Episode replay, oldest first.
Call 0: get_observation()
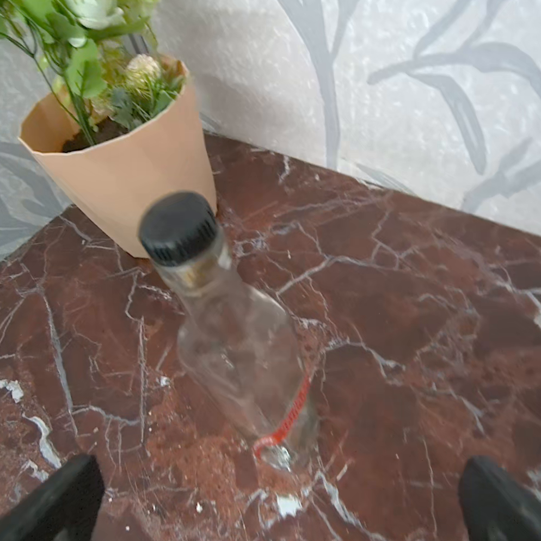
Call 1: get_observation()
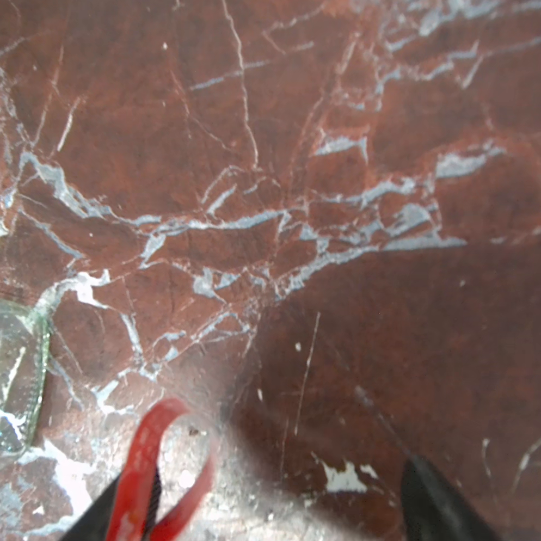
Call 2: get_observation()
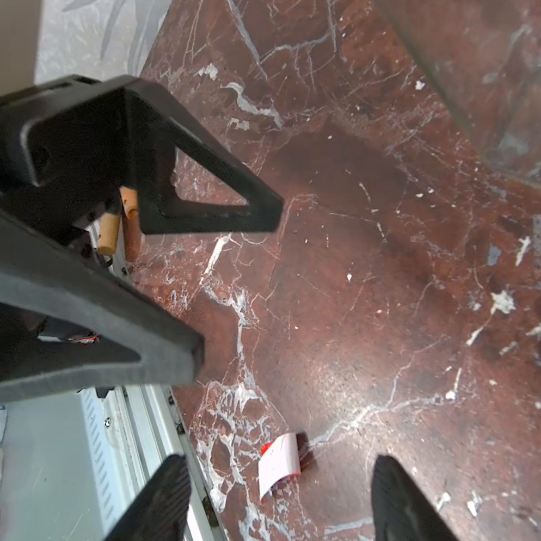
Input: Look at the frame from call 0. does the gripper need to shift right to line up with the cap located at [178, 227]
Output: No.
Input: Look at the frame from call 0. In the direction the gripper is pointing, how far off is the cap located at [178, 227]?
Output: 6.1 cm.
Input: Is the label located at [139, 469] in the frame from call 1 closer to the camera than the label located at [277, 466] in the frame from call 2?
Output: Yes.
